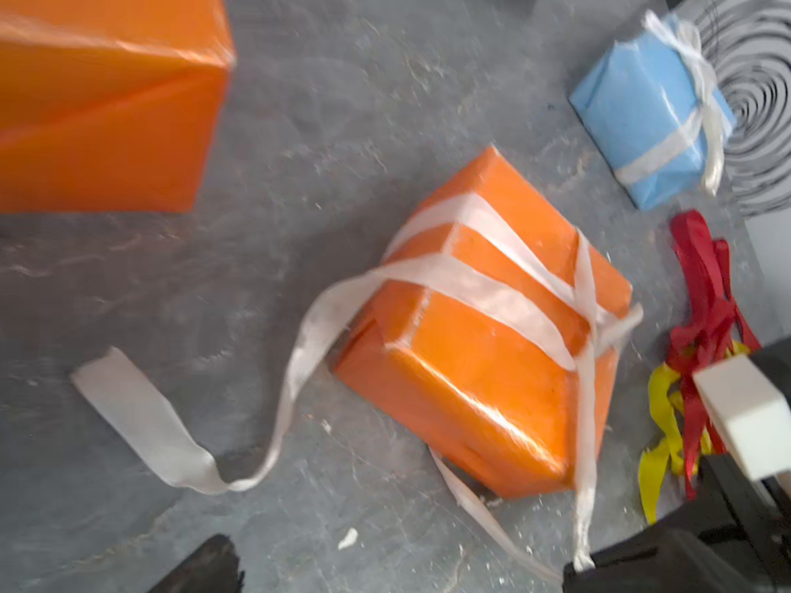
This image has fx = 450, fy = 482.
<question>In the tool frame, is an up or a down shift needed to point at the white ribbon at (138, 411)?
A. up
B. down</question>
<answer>B</answer>
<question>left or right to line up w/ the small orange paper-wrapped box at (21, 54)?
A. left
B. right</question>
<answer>A</answer>
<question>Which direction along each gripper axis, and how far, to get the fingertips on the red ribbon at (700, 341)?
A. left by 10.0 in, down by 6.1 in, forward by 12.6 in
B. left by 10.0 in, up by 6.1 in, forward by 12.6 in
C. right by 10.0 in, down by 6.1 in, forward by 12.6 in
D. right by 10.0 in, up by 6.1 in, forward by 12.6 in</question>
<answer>C</answer>
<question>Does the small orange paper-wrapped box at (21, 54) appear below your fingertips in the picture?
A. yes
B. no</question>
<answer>B</answer>
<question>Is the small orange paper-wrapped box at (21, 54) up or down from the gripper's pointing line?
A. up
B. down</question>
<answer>A</answer>
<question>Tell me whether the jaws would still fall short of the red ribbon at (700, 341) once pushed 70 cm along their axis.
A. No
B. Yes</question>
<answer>A</answer>
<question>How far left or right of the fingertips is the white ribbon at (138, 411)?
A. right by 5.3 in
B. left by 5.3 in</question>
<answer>B</answer>
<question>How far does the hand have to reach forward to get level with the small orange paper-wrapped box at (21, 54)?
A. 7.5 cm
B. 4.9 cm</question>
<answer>A</answer>
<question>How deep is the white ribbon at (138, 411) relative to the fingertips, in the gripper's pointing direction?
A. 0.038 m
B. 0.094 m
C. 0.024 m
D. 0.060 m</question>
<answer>B</answer>
